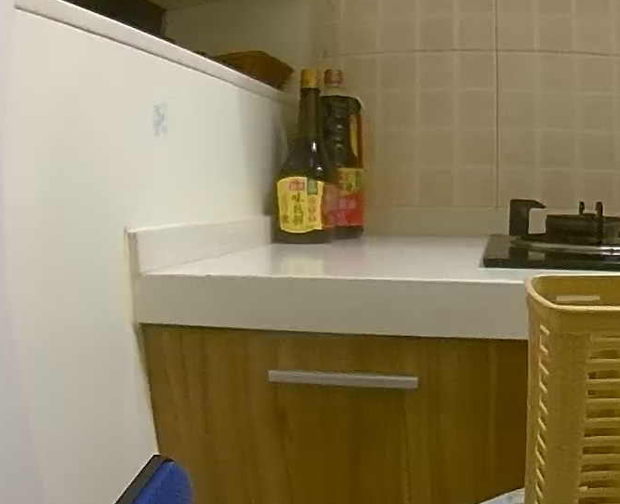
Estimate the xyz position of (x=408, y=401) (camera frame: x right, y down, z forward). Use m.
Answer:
(0.087, 0.135, 0.500)

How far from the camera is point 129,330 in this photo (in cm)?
57.2

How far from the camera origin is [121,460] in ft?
1.771

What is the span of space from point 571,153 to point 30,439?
37.57 inches

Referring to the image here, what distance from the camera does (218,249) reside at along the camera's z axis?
0.743 meters

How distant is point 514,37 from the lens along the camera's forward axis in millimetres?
976

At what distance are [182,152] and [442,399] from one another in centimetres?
41.6

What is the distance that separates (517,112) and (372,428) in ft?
2.337

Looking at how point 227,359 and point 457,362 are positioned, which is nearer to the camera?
point 457,362

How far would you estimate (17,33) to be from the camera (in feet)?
1.322

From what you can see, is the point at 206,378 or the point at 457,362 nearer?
the point at 457,362

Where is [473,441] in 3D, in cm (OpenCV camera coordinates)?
(14.6, 17.2, 48.5)

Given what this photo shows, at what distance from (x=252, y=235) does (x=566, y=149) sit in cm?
58.6

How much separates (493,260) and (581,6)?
68.3 cm

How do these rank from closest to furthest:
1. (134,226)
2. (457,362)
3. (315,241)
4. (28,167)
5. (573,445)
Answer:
(573,445), (28,167), (457,362), (134,226), (315,241)

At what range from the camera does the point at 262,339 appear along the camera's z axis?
539 millimetres

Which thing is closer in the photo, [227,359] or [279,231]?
[227,359]

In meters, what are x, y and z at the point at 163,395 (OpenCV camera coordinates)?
(-0.162, 0.150, 0.591)

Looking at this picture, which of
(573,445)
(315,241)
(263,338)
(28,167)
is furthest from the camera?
(315,241)

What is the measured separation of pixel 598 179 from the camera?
0.949 metres

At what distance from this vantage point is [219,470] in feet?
1.908

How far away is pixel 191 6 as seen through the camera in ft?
3.801

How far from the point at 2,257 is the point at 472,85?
86.8 cm
